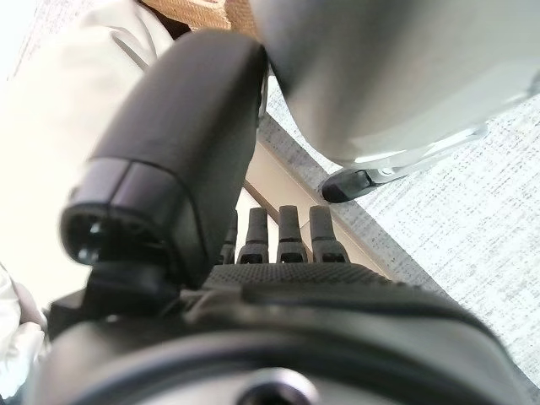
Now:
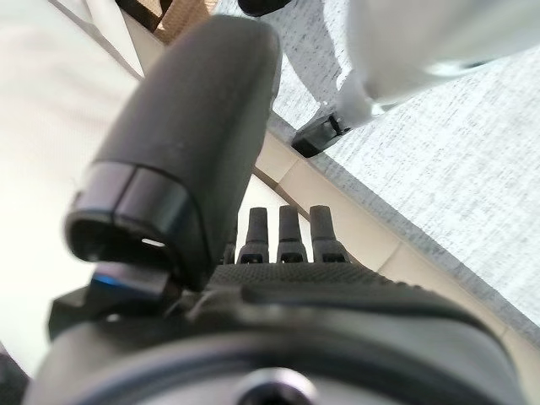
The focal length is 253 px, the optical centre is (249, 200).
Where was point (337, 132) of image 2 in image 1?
[371, 183]
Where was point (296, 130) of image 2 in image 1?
[329, 175]
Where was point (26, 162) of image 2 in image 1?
[68, 180]
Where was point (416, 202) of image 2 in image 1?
[454, 271]
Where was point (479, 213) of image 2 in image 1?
[527, 295]
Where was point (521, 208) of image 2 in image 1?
out of view
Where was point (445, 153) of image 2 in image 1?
[491, 222]
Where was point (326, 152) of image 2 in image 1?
[357, 201]
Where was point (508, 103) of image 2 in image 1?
out of view
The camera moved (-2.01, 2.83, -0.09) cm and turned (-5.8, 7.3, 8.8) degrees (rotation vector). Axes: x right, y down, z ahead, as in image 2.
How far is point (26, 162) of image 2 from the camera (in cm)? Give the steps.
Match in image 1: (68, 180)
Lens distortion: small
Corrected for the turn = (68, 180) rotated by (5.8, -7.3, -8.8) degrees = (9, 184)
Disparity in y = 184 - 162 = 22 px
Pixels from centre = 184 - 200 = -16 px
Depth = (focal length · move down - pixels from centre · move ahead) / disparity = (253 · 2.83 - (-16) · (-0.09)) / 22 = (715.99 - 1.44) / 22 = 714.55 / 22 = 32.5 cm
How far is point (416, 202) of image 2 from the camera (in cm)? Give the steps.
Match in image 1: (454, 271)
Lens distortion: small
Corrected for the turn = (454, 271) rotated by (5.8, -7.3, -8.8) degrees = (408, 213)
Disparity in y = 213 - 202 = 11 px
Pixels from centre = 213 - 200 = 13 px
Depth = (focal length · move down - pixels from centre · move ahead) / disparity = (253 · 2.83 - 13 · (-0.09)) / 11 = (715.99 - (-1.17)) / 11 = 717.16 / 11 = 65.2 cm
